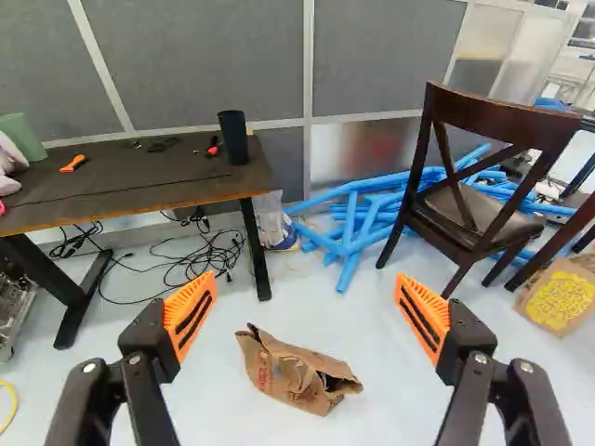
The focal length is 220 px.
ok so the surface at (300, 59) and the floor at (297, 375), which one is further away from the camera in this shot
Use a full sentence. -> Between the surface at (300, 59) and the floor at (297, 375), the object deeper in the scene is the surface at (300, 59).
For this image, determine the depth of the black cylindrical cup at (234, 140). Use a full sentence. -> The range from the camera to the black cylindrical cup at (234, 140) is 29.3 inches.
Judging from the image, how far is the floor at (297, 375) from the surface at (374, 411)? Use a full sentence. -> The segment joining the floor at (297, 375) and the surface at (374, 411) has a length of 14.6 inches.
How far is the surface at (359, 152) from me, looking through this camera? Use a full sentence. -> The z-distance from the camera to the surface at (359, 152) is 57.0 inches.
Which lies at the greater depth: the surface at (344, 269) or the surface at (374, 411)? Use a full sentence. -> Of the pair the surface at (344, 269) and the surface at (374, 411), the one farther out is the surface at (344, 269).
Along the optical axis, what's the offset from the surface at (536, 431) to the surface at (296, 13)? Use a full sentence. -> The distance from the camera to the surface at (296, 13) exceeds that to the surface at (536, 431) by 33.8 inches.
